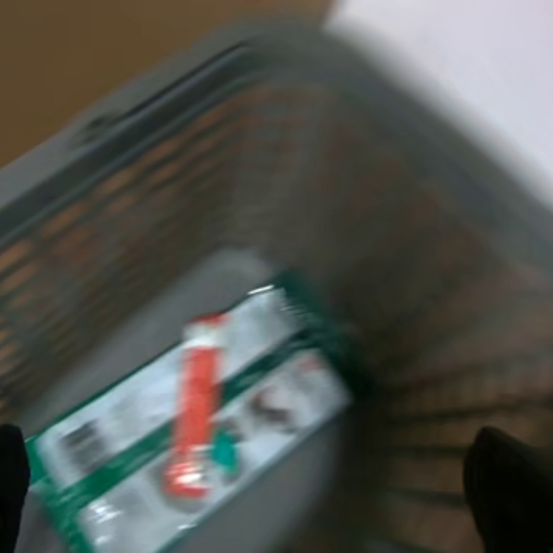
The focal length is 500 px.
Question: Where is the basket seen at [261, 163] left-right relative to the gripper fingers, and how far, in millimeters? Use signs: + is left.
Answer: -14

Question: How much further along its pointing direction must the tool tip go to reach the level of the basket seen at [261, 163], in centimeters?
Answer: 31.5

